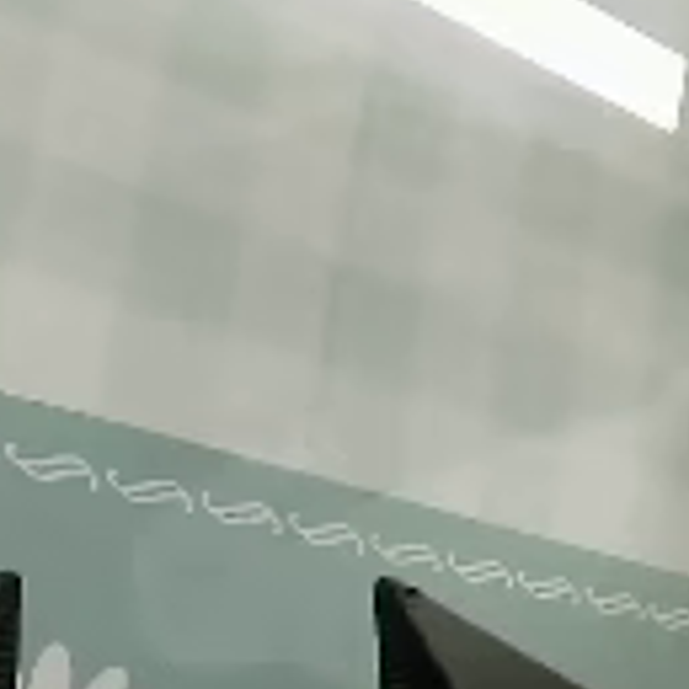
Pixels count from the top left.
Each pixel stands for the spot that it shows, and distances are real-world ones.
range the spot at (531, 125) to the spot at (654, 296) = 9 cm
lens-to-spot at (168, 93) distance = 43 cm
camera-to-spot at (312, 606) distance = 43 cm
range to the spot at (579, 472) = 51 cm
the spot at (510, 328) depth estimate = 50 cm
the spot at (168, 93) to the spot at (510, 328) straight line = 16 cm
